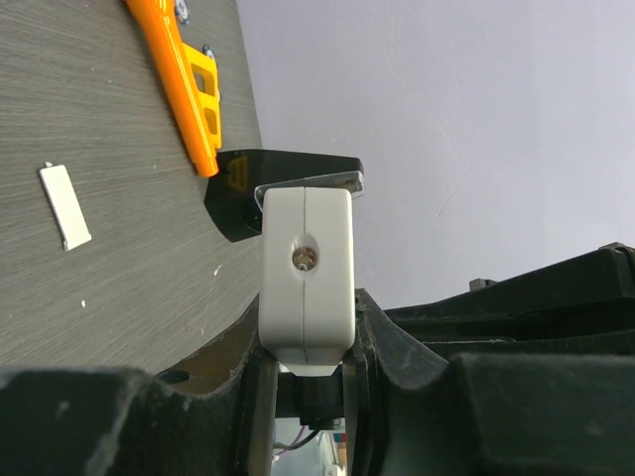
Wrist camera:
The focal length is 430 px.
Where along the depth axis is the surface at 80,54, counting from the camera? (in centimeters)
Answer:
Approximately 36.4 centimeters.
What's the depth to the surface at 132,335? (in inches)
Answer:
Approximately 15.1 inches.
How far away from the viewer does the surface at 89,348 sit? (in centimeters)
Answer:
Approximately 33.3 centimeters.
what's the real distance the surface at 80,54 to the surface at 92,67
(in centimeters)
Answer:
Approximately 1.5 centimeters.
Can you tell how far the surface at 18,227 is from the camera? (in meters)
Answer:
Approximately 0.286 meters.
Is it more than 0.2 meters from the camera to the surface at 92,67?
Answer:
Yes.
